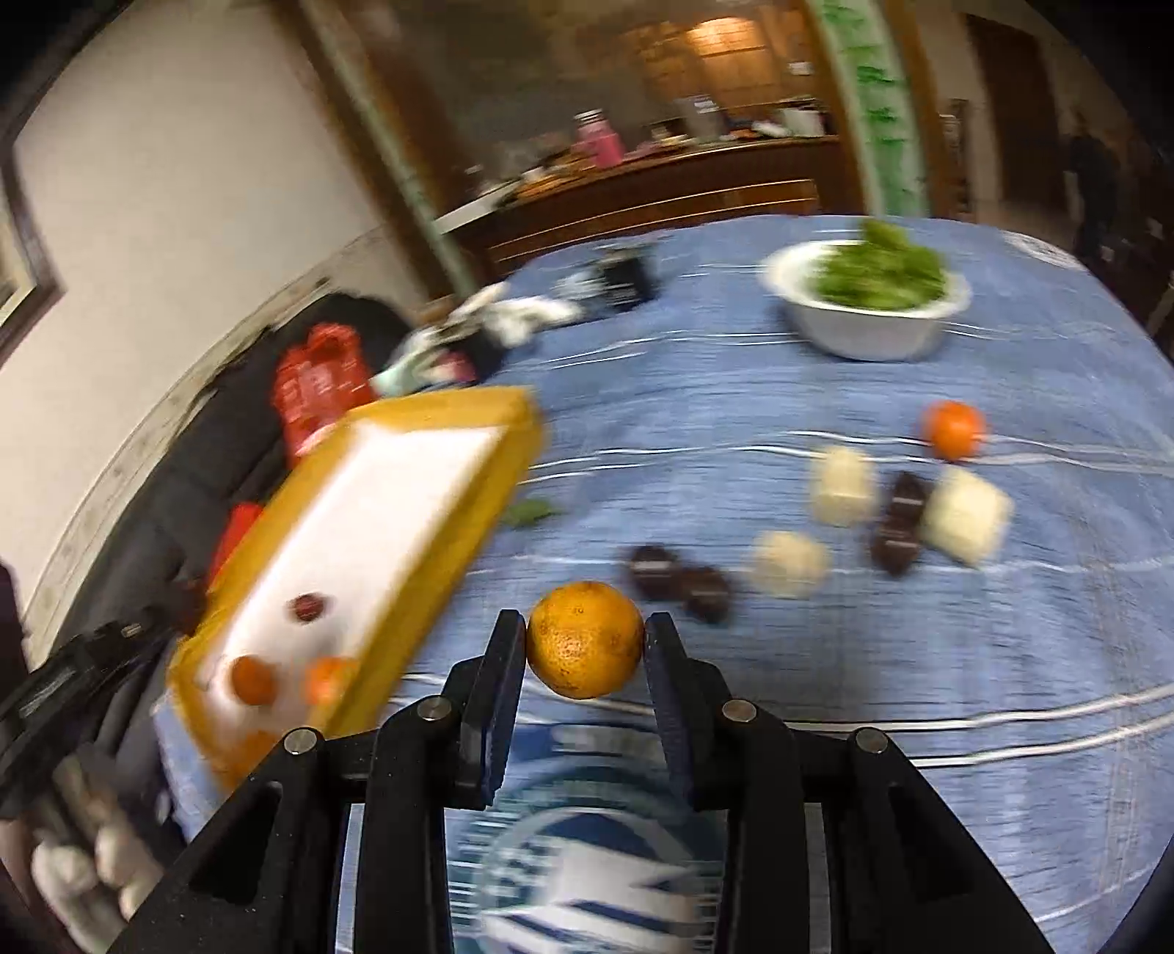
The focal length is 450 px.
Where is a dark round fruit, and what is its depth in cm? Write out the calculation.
Location: (654, 568)
Opposite edges: (654, 545), (654, 599)
Apparent size = 599 - 545 = 54 px
Actual size ≈ 2.4 cm
Distance from the camera = focal length * actual size / apparent size = 450 * 2.4 / 54 = 20.0 cm
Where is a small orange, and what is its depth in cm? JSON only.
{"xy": [250, 677], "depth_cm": 22.0}
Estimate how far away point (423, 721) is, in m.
0.073
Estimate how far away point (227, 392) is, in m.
0.979
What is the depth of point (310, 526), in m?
0.360
